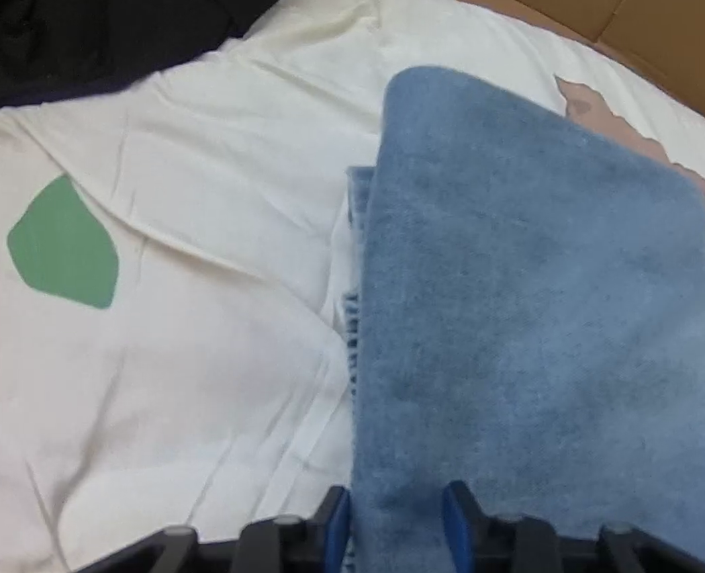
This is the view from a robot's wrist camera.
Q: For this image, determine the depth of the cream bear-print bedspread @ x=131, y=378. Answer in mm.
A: ~196 mm
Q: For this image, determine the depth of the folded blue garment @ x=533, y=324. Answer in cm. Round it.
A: ~19 cm
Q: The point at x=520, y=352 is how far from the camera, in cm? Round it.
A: ~18 cm
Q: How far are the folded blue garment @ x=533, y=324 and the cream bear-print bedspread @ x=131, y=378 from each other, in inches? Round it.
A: ~7 in
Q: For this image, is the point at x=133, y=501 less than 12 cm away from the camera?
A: nope
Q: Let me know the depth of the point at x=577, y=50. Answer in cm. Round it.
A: ~41 cm
